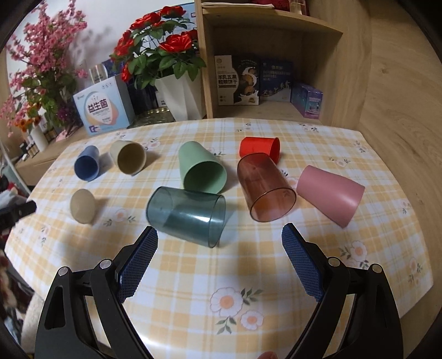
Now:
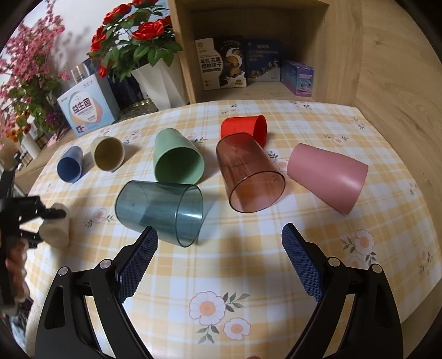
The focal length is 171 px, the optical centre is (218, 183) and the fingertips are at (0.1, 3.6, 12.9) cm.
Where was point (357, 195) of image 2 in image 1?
[353, 211]
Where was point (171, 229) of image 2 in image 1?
[195, 232]
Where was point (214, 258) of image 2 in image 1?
[233, 258]
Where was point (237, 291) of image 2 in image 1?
[253, 287]
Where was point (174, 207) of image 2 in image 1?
[199, 213]
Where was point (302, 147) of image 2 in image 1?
[310, 169]
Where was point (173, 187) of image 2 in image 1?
[198, 195]
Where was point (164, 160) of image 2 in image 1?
[192, 171]
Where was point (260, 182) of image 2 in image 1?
[273, 196]
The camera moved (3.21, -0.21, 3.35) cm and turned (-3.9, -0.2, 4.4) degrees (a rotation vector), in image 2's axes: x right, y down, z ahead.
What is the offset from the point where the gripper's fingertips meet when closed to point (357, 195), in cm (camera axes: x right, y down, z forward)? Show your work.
Match in image 1: (353, 211)
Lens distortion: too large to triangulate
Depth by eye ≈ 14.3 cm
Right of the camera ≈ 15.4 cm
Down from the camera ≈ 1.3 cm
From the fingertips = (right, down, depth) - fingertips = (15.4, 1.3, 14.3) - (0.1, 3.6, 12.9) = (15.3, -2.3, 1.4) cm
If I closed now, would that point be between the fingertips? no
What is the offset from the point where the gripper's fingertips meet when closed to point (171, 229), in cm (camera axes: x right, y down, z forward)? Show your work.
Match in image 1: (195, 232)
Lens distortion: too large to triangulate
Depth by eye ≈ 15.0 cm
Right of the camera ≈ -4.4 cm
Down from the camera ≈ 4.2 cm
From the fingertips = (right, down, depth) - fingertips = (-4.4, 4.2, 15.0) - (0.1, 3.6, 12.9) = (-4.5, 0.6, 2.1) cm
If I closed now, would that point be between the fingertips? no
